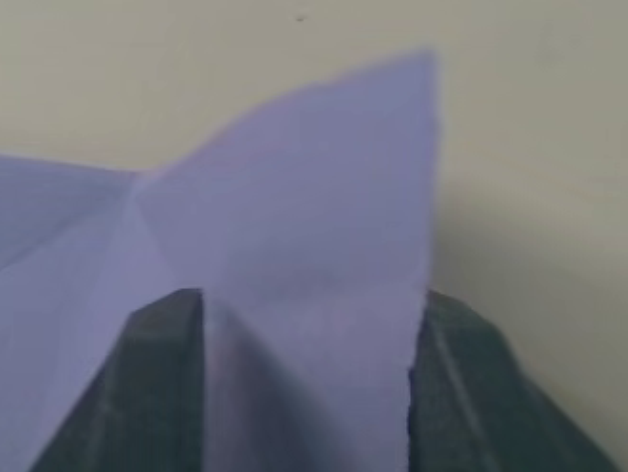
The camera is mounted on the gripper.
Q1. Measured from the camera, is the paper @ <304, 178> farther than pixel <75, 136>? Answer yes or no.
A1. No

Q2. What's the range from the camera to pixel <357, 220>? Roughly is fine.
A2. Roughly 96 millimetres from the viewpoint.

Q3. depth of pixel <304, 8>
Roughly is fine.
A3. 138 millimetres or so.

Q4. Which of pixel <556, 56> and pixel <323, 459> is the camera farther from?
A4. pixel <556, 56>

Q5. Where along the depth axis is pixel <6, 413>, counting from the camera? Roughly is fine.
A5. Around 117 millimetres.

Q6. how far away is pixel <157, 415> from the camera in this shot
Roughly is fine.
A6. 67 millimetres, roughly.

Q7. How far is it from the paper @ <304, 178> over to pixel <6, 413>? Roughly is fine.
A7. About 62 millimetres apart.

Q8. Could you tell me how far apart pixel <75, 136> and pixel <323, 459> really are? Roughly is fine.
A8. Best guess: 83 millimetres.

